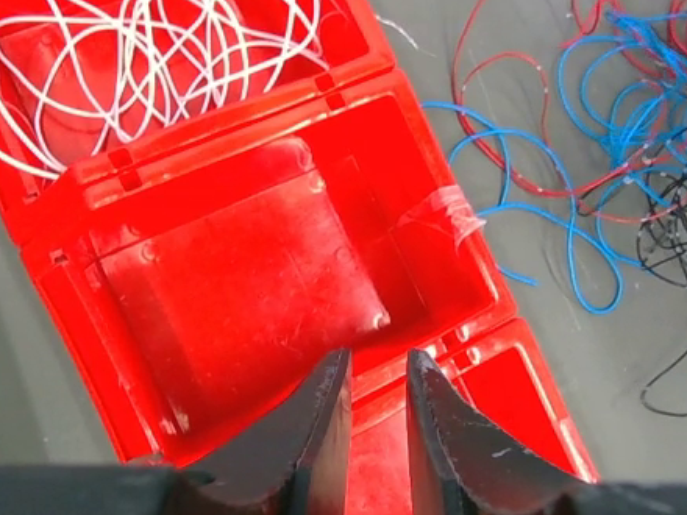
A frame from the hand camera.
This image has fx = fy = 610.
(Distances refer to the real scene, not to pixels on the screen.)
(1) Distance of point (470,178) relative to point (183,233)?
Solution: 16.4cm
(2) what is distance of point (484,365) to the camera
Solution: 28.2cm
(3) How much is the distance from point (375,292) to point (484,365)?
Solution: 7.6cm
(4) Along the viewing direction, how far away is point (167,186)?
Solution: 25.2cm
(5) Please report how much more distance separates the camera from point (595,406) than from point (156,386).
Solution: 5.2cm
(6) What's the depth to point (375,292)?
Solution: 33.0cm
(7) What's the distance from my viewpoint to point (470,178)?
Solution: 35.5cm
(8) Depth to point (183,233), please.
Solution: 31.5cm
